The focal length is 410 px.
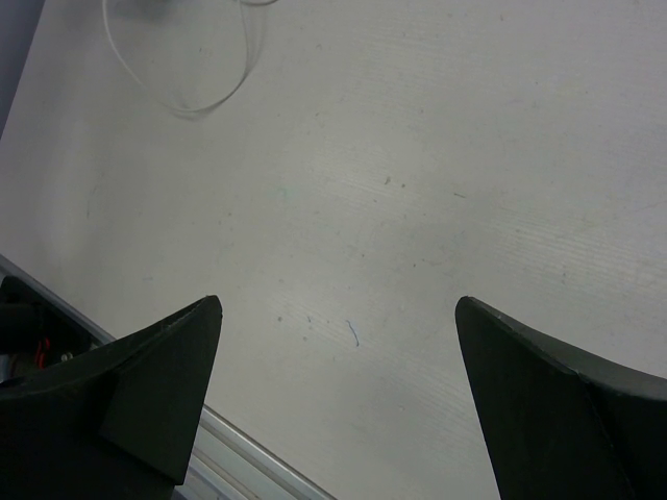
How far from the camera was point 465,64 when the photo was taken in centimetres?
33.5

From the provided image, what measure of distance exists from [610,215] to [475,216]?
90mm

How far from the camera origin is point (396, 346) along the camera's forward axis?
335 mm

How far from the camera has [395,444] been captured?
0.33m

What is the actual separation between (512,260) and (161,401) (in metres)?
0.27

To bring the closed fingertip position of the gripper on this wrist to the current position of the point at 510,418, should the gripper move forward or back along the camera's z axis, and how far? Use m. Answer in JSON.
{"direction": "back", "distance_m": 0.047}

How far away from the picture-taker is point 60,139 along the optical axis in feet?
1.85

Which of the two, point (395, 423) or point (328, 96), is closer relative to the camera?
point (395, 423)

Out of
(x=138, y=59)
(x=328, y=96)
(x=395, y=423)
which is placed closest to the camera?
(x=395, y=423)

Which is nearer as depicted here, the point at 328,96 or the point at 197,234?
the point at 328,96

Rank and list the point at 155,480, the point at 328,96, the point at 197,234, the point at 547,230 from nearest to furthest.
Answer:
1. the point at 155,480
2. the point at 547,230
3. the point at 328,96
4. the point at 197,234

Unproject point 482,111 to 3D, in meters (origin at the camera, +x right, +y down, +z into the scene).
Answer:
(0.112, -0.115, 0.325)

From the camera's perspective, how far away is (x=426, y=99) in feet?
1.13

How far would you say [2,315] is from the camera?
18.56 inches

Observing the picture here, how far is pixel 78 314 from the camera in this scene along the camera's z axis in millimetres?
509

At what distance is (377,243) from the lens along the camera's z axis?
0.35 m

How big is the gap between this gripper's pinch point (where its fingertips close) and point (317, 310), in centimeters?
22.2

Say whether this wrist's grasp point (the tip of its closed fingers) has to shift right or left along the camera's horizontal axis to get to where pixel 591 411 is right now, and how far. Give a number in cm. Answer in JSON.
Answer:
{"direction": "right", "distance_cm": 4.4}

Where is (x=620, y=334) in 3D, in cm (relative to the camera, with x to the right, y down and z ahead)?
(18.7, 5.2, 27.1)

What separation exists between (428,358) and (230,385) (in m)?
0.20

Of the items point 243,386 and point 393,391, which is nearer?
point 393,391

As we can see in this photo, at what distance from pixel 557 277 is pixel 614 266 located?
0.119ft

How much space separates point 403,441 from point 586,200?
227mm

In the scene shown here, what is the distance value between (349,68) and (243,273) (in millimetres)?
221

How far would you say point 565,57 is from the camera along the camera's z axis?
30.3 cm

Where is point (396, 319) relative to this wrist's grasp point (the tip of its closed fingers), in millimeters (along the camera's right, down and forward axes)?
(46, 34, 188)

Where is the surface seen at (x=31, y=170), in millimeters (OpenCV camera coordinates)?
(-449, -125, 586)
